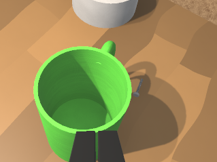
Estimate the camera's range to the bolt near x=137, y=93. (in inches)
12 inches.

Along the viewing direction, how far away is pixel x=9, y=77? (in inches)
12 inches.

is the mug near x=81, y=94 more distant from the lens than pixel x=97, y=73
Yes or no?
Yes.

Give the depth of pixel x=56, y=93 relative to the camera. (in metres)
0.26 metres.

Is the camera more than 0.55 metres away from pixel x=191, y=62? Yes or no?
No.

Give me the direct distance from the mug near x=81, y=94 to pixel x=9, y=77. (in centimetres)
9 centimetres.

